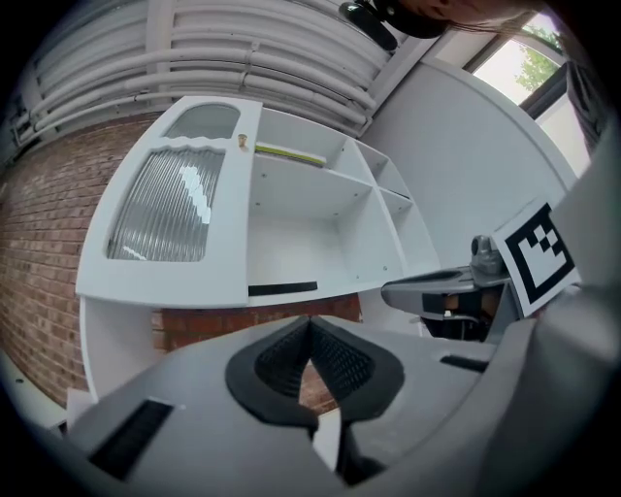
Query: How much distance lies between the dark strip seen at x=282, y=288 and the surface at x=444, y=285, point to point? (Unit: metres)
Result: 0.200 m
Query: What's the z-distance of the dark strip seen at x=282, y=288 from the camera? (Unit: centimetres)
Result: 21.7 cm
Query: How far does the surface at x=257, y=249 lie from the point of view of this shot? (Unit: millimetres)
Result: 459 mm
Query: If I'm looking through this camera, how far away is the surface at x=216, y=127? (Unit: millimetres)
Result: 266 mm
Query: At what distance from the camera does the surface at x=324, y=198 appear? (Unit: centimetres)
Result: 48.5 cm
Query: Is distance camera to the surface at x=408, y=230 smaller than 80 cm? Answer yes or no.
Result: yes
